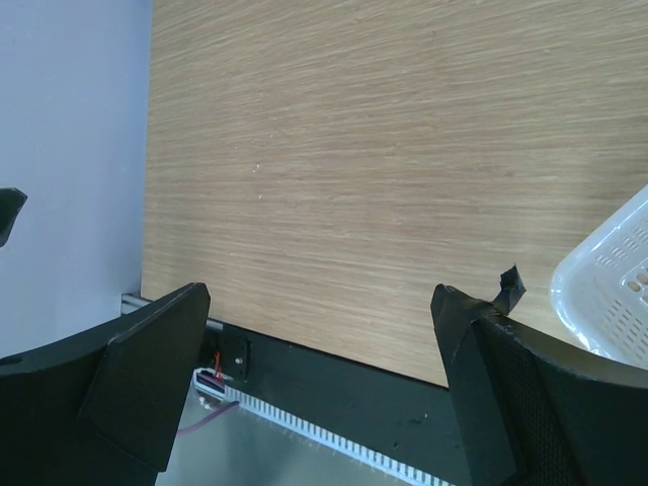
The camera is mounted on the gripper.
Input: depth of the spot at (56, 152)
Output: 74.6 cm
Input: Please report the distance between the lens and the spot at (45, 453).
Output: 6.8 cm
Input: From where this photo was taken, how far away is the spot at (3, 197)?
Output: 33.0 cm
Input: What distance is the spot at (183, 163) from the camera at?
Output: 75.1 cm
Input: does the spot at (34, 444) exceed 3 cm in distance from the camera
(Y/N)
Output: Y
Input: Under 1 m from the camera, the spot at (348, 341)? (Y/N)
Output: Y
